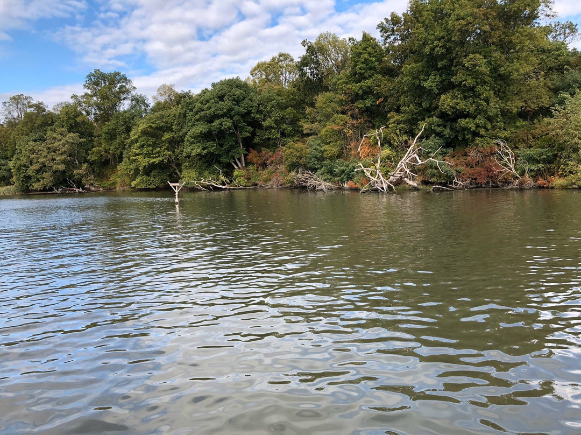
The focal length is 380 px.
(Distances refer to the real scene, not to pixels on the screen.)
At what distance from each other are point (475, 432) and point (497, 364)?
1.53 m

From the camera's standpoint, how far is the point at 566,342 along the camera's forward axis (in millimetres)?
5547

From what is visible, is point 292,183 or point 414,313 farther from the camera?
point 292,183

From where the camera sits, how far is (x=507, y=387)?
453cm

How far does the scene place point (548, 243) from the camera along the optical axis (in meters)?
11.5

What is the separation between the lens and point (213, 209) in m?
28.1

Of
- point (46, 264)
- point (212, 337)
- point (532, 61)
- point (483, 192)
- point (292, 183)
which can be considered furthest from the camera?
point (292, 183)

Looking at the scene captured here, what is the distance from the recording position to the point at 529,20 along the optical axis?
112 feet

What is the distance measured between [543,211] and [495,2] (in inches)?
997

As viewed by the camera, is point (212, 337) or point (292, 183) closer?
point (212, 337)

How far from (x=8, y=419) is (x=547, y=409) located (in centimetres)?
609

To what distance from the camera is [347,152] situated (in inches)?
1746

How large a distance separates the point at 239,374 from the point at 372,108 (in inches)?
1725

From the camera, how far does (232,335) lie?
6438 millimetres

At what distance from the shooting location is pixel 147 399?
4699 mm

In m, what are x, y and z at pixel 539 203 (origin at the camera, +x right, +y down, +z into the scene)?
(13.44, -0.74, 20.48)

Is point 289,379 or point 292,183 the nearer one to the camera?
point 289,379

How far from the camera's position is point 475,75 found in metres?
32.4

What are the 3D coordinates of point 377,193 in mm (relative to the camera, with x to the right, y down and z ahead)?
(7759, -2186, 33938)

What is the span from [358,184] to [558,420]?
114ft

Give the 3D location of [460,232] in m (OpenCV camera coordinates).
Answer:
(6.26, 0.54, 13.97)

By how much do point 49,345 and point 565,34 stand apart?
67201 mm

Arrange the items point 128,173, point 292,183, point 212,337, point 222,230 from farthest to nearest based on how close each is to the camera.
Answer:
point 128,173, point 292,183, point 222,230, point 212,337
